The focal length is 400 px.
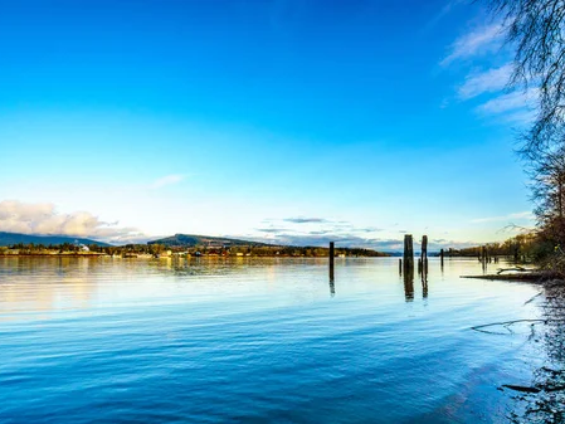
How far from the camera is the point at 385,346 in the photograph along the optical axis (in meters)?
9.67

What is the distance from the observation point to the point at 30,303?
1807 centimetres

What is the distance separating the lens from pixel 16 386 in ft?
22.5

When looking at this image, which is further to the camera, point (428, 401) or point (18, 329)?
point (18, 329)

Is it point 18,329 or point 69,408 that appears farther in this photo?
point 18,329

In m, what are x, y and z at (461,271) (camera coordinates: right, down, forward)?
(25.47, 8.40, 56.40)

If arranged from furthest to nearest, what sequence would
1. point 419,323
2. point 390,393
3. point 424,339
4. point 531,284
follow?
point 531,284
point 419,323
point 424,339
point 390,393

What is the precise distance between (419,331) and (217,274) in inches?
1288

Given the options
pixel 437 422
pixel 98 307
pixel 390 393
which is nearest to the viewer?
pixel 437 422

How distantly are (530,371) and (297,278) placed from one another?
30.7 metres

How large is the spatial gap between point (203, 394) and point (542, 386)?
5.25 m

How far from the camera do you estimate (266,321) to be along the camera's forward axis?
1353 centimetres

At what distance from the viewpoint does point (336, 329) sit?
478 inches

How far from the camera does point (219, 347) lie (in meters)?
9.62

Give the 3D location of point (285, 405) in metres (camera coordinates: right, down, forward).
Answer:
(0.04, 2.79, 5.81)

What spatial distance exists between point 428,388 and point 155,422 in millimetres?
4222

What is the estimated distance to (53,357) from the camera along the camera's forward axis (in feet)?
29.0

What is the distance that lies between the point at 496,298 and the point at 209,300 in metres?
14.2

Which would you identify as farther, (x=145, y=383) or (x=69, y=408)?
(x=145, y=383)

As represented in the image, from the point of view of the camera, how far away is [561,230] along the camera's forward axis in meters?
15.8

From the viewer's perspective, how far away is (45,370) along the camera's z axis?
25.7 ft

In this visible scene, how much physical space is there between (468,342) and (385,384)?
4349 mm

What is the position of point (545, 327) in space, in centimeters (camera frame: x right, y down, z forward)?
(752, 330, 1122)
